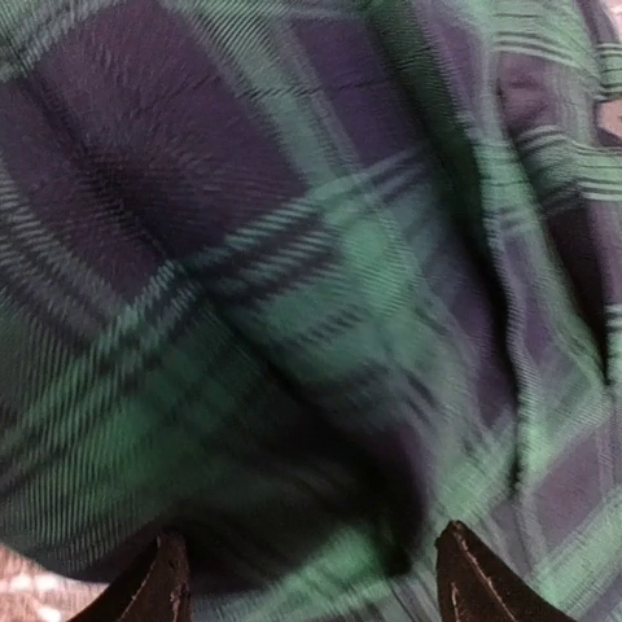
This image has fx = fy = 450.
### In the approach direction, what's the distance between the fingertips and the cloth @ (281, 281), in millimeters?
37

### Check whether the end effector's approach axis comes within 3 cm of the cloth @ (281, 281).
No

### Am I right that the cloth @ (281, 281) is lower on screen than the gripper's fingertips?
No

